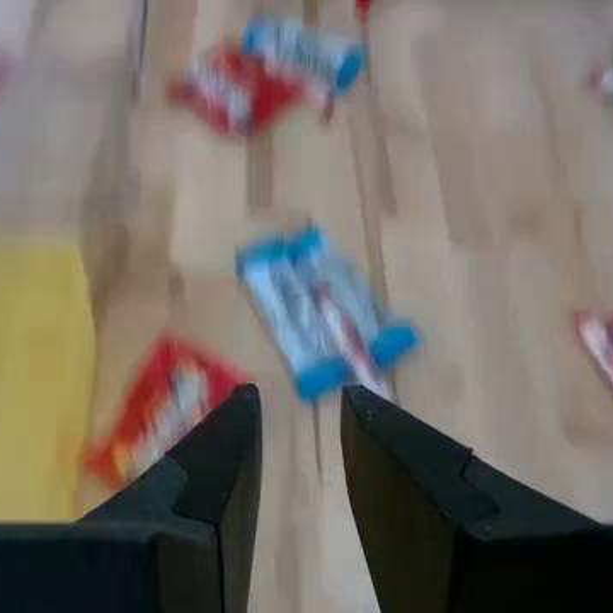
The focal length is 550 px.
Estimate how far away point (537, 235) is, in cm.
35.5
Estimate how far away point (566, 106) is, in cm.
41.3
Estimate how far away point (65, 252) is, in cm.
26.0
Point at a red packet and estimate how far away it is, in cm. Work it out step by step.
Position in the image: (240, 96)
Opposite edges: (195, 65), (274, 118)
Size in pixels = sqrt((274 - 195)^2 + (118 - 65)^2) = 95 px
Physical size: about 7.0 cm
Depth = focal length * physical size / size in pixels = 550 * 7.0 / 95 = 40.5 cm
